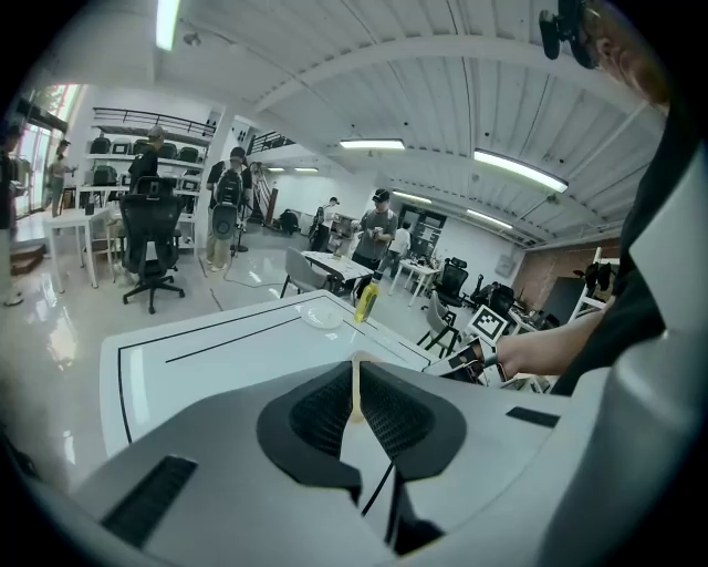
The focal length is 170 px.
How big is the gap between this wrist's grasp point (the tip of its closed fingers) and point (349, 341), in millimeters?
424

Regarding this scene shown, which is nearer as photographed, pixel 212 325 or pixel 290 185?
pixel 212 325

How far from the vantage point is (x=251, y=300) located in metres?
1.874

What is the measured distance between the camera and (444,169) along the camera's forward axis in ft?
10.065

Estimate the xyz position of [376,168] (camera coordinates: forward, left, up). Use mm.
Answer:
(4284, -610, 3239)

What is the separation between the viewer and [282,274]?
9.457 ft

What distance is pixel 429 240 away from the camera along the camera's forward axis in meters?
5.063

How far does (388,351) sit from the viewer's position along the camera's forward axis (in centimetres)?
53.6

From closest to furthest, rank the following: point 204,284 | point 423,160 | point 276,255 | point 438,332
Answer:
point 438,332 < point 204,284 < point 423,160 < point 276,255

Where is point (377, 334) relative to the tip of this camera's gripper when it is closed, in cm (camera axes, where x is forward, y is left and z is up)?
(49.8, -7.6, -14.8)

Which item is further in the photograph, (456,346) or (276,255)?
(276,255)

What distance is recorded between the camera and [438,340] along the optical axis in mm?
1478

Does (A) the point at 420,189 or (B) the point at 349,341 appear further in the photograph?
(A) the point at 420,189

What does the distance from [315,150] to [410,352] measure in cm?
494.7

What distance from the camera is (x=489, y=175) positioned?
222.0 centimetres

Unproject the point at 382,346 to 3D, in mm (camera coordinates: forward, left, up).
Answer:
(555, -93, -225)

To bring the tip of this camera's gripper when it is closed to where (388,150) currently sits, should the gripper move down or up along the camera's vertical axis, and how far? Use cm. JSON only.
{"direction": "up", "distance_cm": 281.0}

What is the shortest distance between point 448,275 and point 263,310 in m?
3.574

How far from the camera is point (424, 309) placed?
365.6 cm

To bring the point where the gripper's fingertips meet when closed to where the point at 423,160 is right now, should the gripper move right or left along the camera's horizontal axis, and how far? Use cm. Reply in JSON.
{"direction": "right", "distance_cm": 131.3}

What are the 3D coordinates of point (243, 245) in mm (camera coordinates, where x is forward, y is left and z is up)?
(3537, 2664, 861)

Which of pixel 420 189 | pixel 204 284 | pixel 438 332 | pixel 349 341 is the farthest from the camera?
pixel 420 189

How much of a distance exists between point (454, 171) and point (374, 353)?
4132 mm

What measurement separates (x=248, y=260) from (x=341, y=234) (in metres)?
2.957

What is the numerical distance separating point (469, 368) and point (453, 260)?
373.4 cm

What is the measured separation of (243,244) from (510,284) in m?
8.068

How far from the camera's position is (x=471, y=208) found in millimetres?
3980
